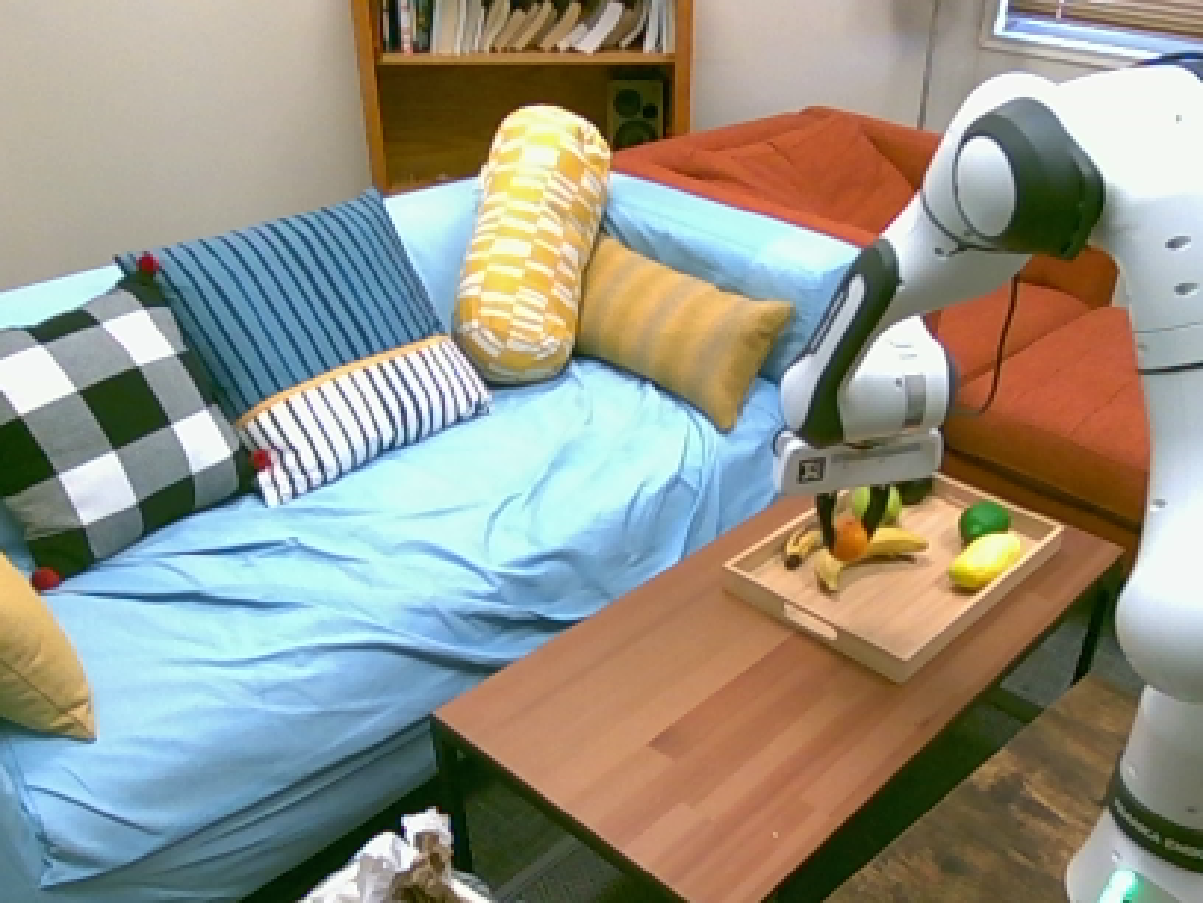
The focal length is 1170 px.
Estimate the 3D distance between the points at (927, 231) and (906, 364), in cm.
19.4
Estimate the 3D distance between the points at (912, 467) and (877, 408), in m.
0.233
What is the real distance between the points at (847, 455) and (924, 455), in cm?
9.6
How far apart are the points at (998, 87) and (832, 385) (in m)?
0.305
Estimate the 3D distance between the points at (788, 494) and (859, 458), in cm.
9.1
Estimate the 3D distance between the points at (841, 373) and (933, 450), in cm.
29.7
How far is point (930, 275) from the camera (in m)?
1.001
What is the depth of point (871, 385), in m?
1.150
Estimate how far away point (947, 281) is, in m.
1.001
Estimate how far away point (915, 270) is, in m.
1.004
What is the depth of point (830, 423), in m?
1.144
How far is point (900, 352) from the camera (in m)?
1.172
